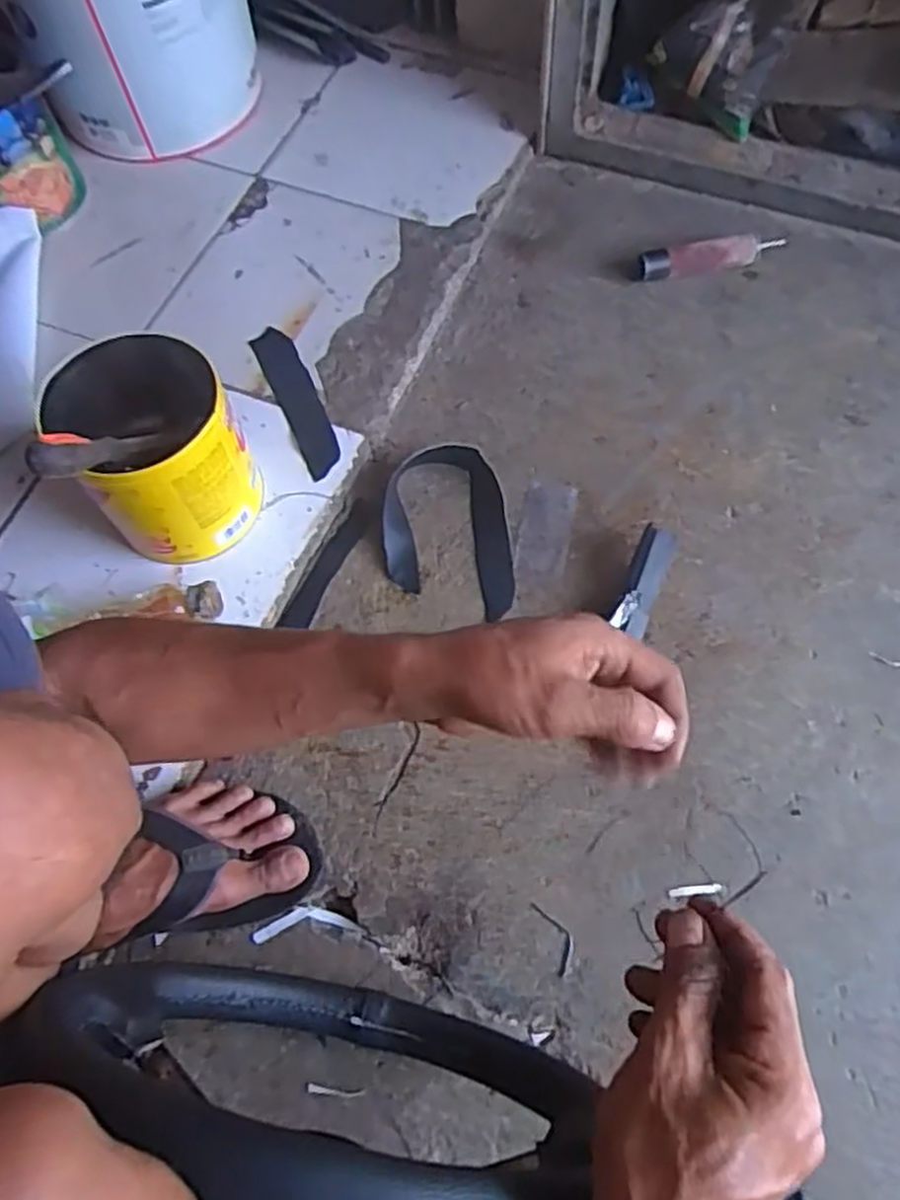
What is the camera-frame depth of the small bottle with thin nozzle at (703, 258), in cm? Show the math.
Opposite edges: (637, 268), (787, 242)
Actual size parallel to the image plane ≈ 17.4 cm
Apparent size = √((787 − 637)² + (268 − 242)²) = 152 px
Focal length ≈ 790 px
Distance from the camera = focal length × actual size ÷ apparent size = 790 × 17.4 ÷ 152 = 90.4 cm
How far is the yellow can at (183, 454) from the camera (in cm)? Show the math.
Opposite edges: (80, 351), (238, 542)
Actual size parallel to the image plane ≈ 22.9 cm
Apparent size = √((238 − 80)² + (542 − 351)²) = 248 px
Distance from the camera = focal length × actual size ÷ apparent size = 790 × 22.9 ÷ 248 = 72.9 cm
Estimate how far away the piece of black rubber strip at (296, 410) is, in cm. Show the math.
Opposite edges: (265, 330), (330, 469)
Actual size parallel to the image plane ≈ 16.5 cm
Apparent size = √((330 − 265)² + (469 − 330)²) = 153 px
Distance from the camera = focal length × actual size ÷ apparent size = 790 × 16.5 ÷ 153 = 85.2 cm
